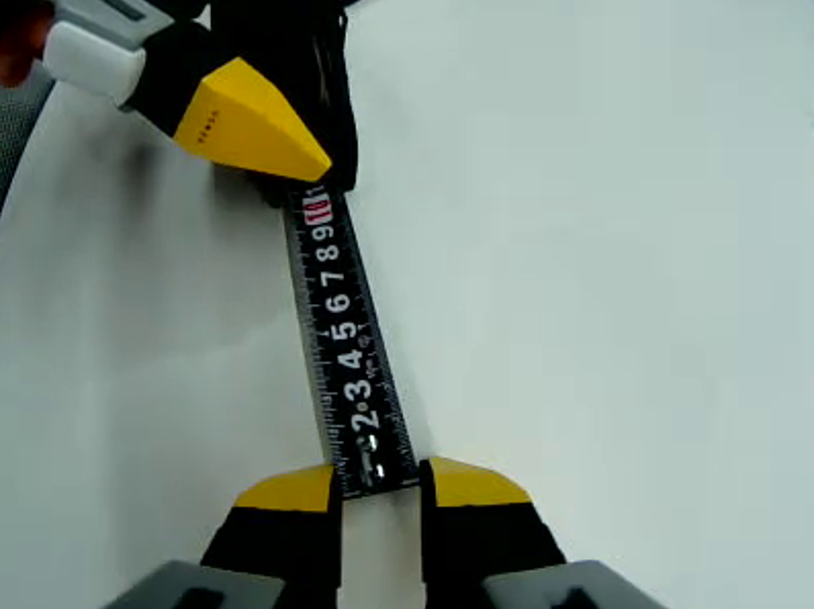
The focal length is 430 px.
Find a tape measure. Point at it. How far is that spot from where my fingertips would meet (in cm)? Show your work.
Where the fingertips would meet: at (398, 459), depth ≈ 12.5 cm
Tape measure: at (363, 428), depth ≈ 11.7 cm
Ahead = object depth - fingertip depth = 11.7 - 12.5 = -0.8 cm
Right of the fingertips ≈ -1.1 cm
Down from the fingertips ≈ -1.4 cm
Straight-line distance = √(ahead² + right² + down²) = √((-0.8)² + (-1.1)² + (-1.4)²) = 2.0 cm
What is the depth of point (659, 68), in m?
0.21
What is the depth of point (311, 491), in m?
0.09
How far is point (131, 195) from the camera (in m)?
0.18
